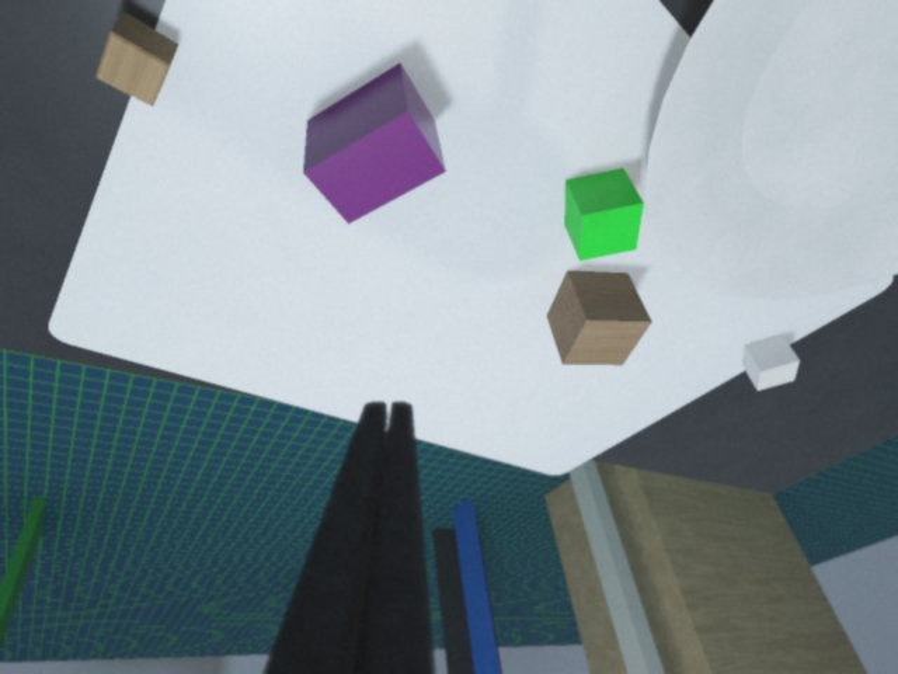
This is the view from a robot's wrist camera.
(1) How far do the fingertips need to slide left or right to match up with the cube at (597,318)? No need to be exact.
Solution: right by 0.10 meters
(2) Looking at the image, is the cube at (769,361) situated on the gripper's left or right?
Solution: right
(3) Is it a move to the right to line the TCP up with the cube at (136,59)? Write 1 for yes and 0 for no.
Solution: 0
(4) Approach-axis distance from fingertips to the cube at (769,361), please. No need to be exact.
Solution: 0.22 meters
